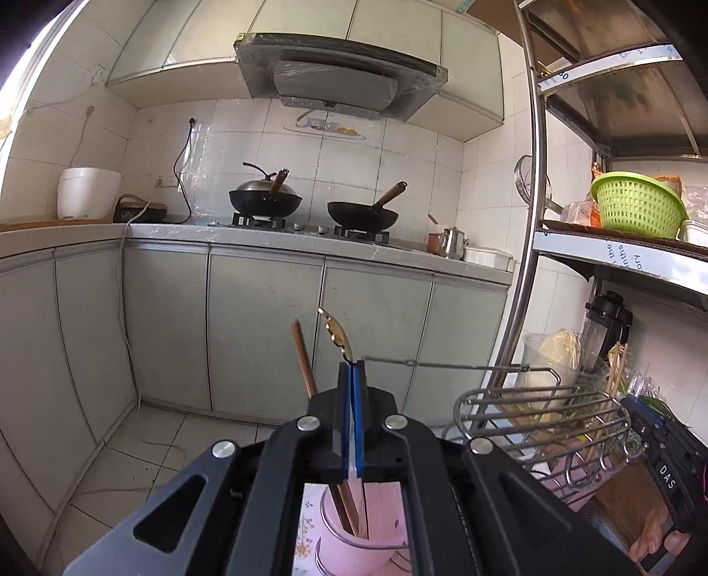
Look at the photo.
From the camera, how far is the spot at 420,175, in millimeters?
Depth: 1415 millimeters.
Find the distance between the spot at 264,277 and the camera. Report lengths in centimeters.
86.5 centimeters from the camera.
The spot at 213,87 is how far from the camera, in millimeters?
954 millimeters, roughly.
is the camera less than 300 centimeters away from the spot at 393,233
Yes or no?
yes
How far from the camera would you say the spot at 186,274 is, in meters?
About 0.811 meters from the camera.
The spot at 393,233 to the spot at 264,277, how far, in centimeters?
My estimate is 84.9 centimeters.
